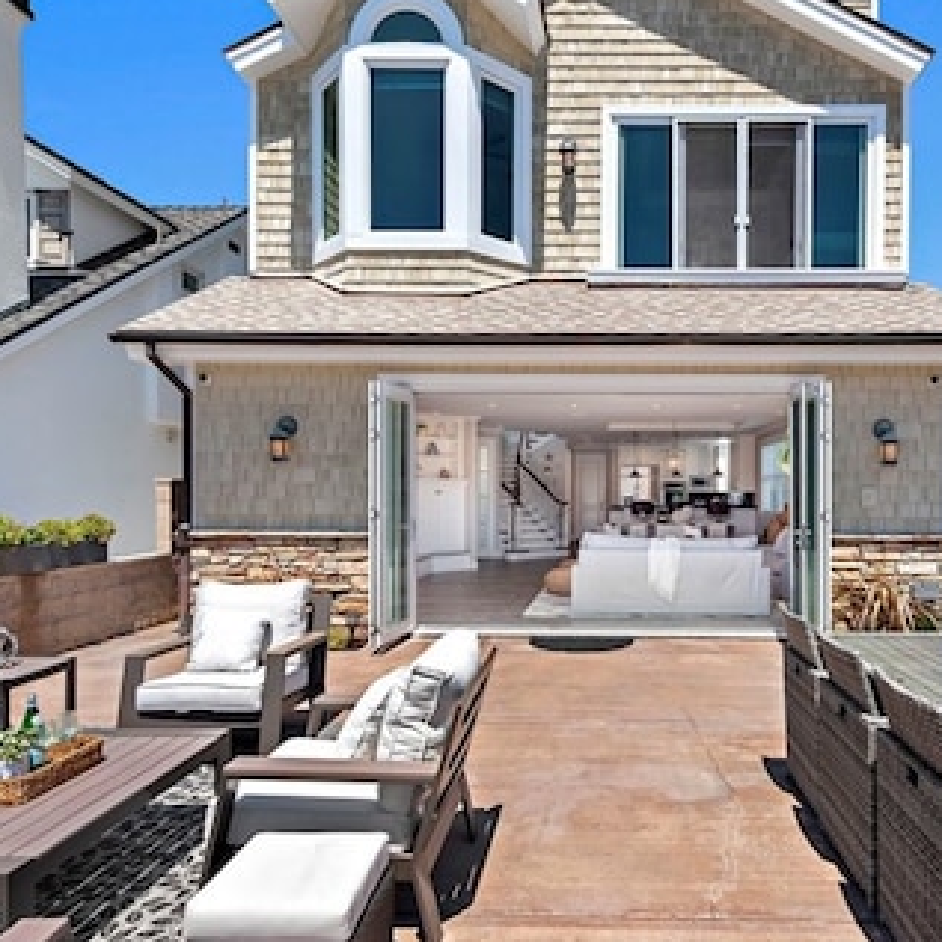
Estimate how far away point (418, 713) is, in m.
3.307
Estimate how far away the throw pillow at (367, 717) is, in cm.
346.5
